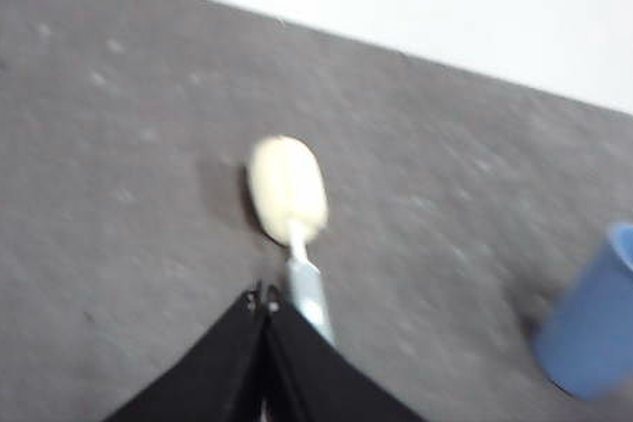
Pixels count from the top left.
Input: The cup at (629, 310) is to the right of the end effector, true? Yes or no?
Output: yes
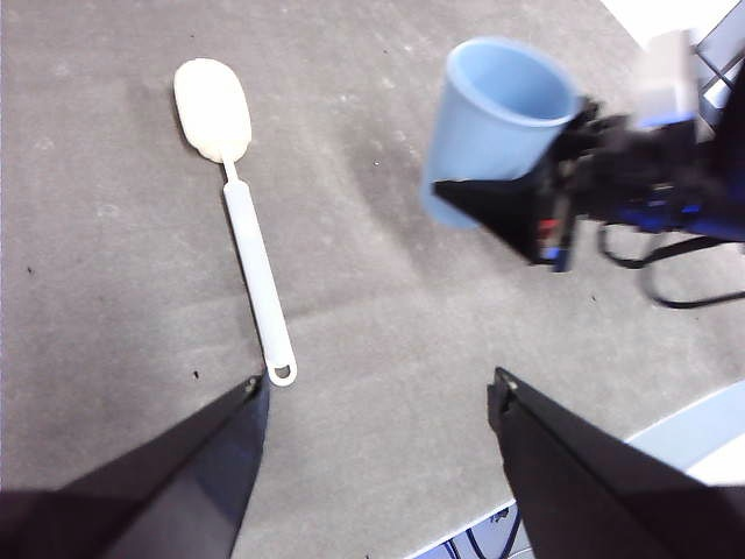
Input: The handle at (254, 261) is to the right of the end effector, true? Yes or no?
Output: no
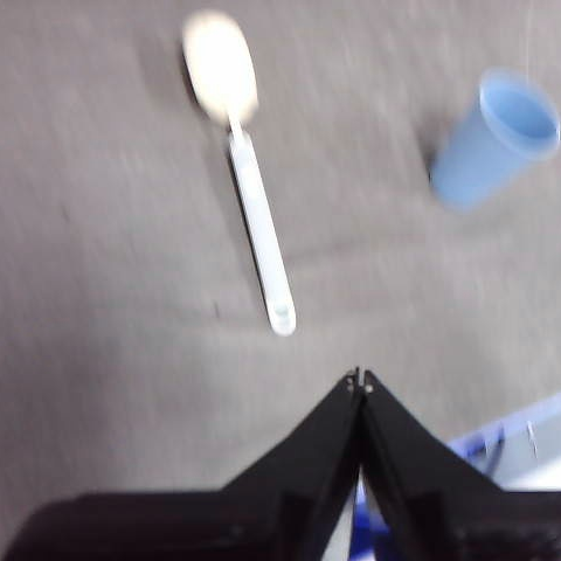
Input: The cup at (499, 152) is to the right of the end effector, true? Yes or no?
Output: yes
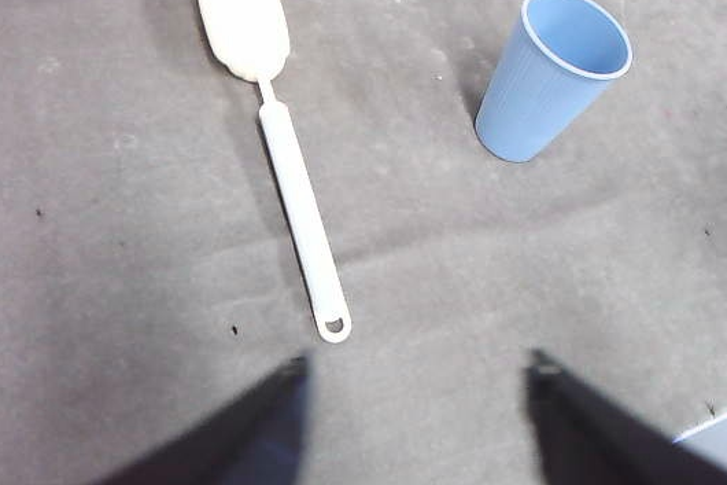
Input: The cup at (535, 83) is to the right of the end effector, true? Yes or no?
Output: yes
